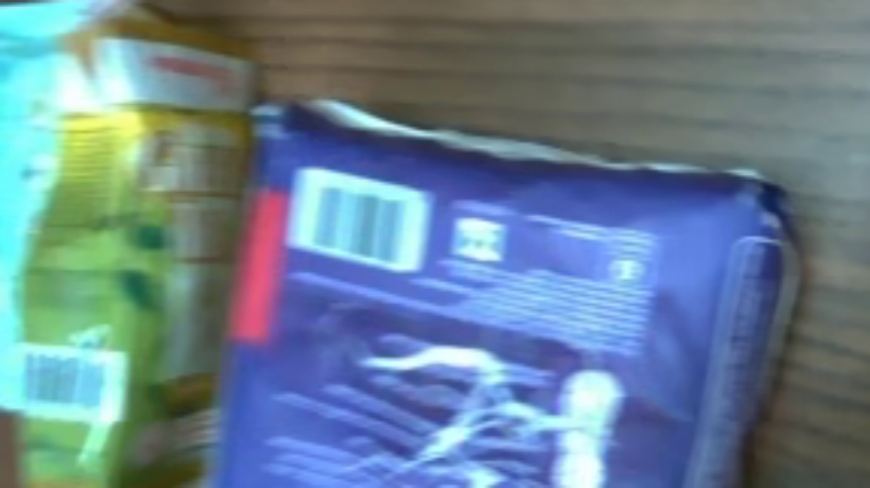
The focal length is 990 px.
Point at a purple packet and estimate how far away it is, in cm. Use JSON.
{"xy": [510, 304], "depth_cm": 21.8}
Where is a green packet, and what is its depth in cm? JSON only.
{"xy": [125, 277], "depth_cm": 26.2}
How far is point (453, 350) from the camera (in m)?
0.22
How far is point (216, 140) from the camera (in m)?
0.28
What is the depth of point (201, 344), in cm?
27.9
